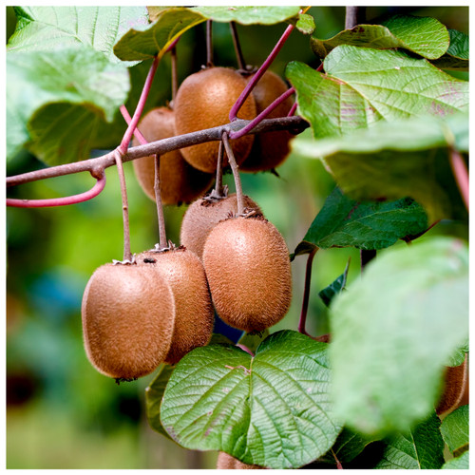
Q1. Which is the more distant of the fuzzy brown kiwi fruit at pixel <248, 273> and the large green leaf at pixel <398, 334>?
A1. the fuzzy brown kiwi fruit

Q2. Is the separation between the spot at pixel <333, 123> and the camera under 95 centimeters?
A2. yes

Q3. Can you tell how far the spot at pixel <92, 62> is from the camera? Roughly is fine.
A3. ~47 centimeters

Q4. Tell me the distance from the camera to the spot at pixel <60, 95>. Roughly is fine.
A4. ~43 centimeters

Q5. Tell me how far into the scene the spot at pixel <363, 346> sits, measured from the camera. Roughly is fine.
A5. ~37 centimeters

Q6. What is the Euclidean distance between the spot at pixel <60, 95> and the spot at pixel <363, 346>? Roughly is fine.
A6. ~19 centimeters

